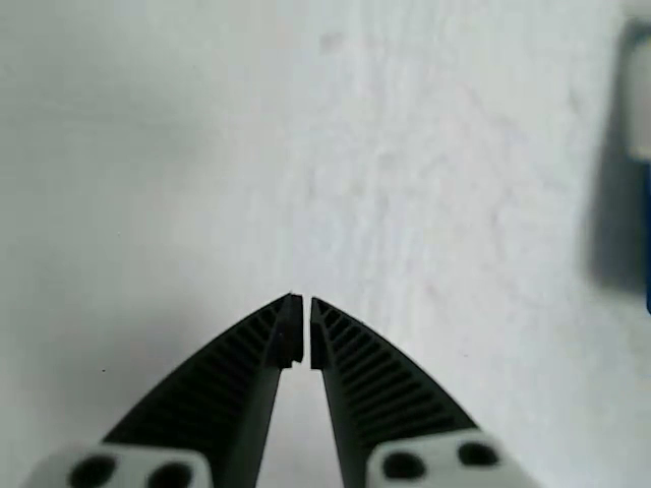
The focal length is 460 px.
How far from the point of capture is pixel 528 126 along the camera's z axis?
0.187m

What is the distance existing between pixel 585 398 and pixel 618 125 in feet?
0.392

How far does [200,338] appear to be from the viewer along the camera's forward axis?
0.225 metres

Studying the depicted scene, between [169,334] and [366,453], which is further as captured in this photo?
[169,334]

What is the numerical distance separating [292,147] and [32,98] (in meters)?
0.122

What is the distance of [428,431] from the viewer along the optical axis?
0.084m

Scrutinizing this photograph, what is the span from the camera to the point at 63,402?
0.242m

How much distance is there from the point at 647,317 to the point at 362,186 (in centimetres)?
13.5

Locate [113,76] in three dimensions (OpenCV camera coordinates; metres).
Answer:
(-0.093, -0.073, 0.202)

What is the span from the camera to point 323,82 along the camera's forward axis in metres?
0.192

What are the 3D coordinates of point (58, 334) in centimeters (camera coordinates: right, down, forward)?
(-13.5, 4.6, 23.4)

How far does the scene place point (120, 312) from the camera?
227mm

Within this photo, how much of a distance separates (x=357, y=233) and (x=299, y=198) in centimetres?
3.0

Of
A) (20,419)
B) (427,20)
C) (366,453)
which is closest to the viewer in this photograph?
(366,453)

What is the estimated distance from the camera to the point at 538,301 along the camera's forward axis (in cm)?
20.2

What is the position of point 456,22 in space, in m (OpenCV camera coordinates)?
(0.052, -0.087, 0.182)

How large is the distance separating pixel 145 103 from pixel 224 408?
0.523 feet

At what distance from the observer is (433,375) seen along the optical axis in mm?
215

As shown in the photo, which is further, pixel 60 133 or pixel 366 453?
pixel 60 133

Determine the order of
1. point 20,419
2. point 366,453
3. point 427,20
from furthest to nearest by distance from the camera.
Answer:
point 20,419, point 427,20, point 366,453

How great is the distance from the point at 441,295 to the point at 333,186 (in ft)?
0.226

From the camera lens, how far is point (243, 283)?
21.6 centimetres

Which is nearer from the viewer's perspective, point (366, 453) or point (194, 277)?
point (366, 453)
